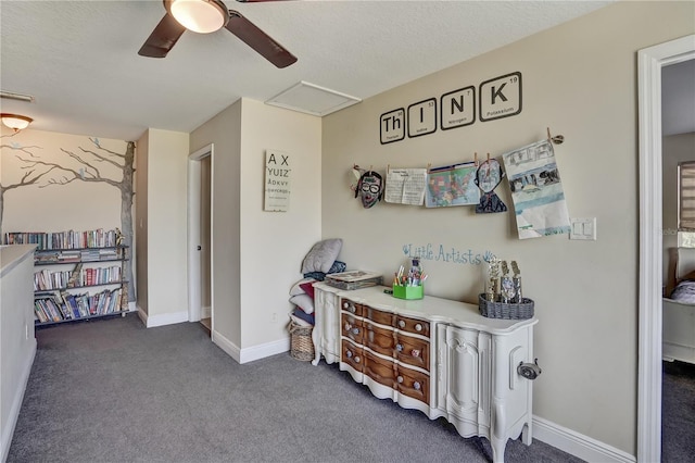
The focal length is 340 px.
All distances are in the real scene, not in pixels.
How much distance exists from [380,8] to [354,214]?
177 cm

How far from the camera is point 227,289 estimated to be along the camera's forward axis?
3.34m

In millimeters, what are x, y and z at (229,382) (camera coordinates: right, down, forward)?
(-938, 1197, 2734)

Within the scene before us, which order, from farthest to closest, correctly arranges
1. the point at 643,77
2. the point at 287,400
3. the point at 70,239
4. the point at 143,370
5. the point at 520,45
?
the point at 70,239 > the point at 143,370 > the point at 287,400 > the point at 520,45 > the point at 643,77

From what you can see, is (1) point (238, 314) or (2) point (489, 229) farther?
(1) point (238, 314)

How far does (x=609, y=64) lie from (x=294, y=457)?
265cm

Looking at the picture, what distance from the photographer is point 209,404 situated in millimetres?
2400

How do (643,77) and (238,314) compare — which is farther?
(238,314)

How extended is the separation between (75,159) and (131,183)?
667mm

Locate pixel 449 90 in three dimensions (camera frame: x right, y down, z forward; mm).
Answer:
(726, -1006, 2457)

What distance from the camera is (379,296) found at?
2.55m

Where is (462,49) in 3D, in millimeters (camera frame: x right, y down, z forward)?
(735, -1168, 2205)

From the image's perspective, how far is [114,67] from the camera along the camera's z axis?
97.0 inches

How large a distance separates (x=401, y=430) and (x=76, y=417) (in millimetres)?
2097

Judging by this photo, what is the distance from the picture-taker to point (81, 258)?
169 inches

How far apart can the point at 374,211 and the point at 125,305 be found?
12.2ft

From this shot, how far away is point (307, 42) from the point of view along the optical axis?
83.6 inches

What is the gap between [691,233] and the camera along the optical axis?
10.6 feet

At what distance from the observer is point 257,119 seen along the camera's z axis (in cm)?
318

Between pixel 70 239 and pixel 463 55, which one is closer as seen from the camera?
pixel 463 55

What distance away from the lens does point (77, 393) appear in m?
2.54

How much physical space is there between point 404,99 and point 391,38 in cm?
72

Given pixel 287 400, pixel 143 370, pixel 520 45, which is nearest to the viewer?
pixel 520 45
